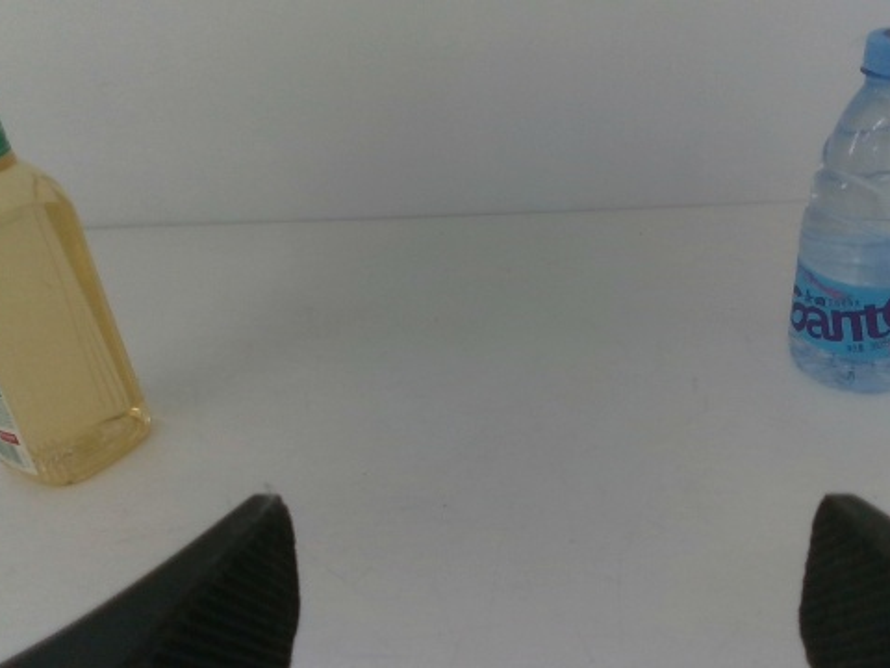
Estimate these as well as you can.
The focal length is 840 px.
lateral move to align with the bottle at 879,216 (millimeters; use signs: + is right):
+154
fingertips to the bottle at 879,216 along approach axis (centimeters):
26.0
